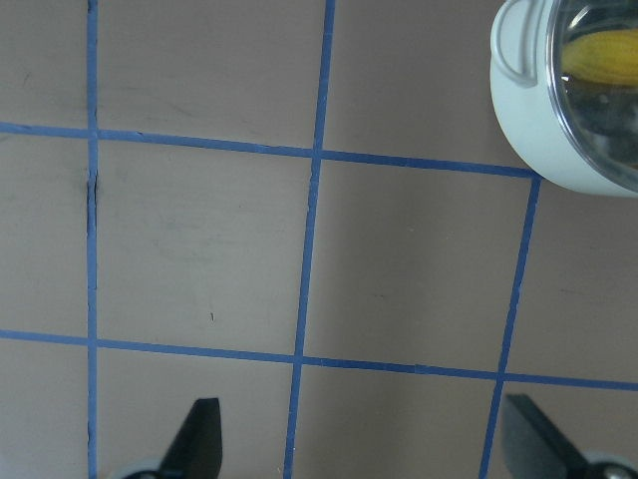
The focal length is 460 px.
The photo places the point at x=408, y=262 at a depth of 20.3 inches.
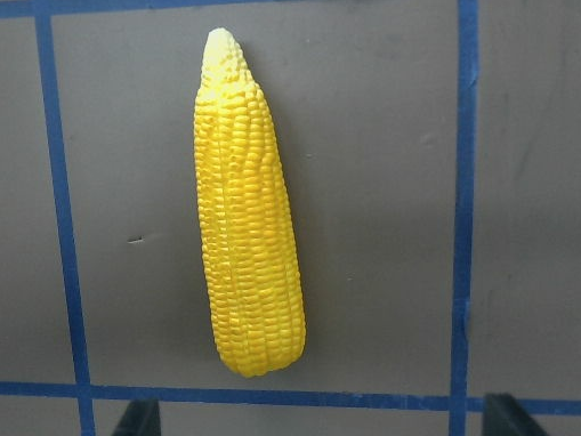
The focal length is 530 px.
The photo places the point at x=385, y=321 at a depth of 12.4 inches.
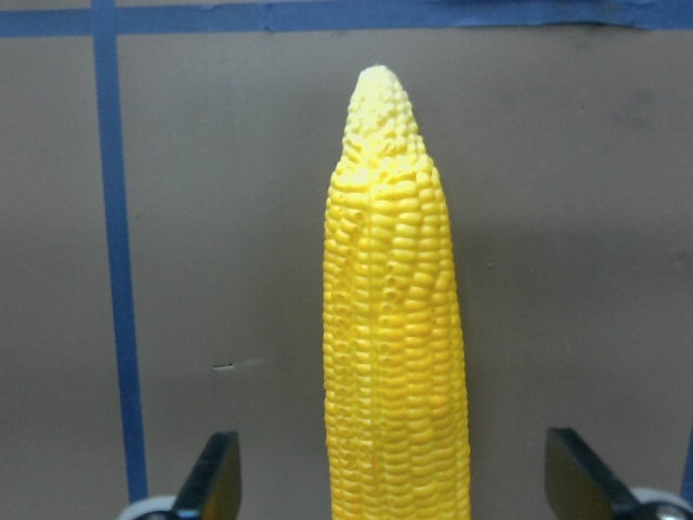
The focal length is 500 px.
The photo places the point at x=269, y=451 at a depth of 8.6 inches.
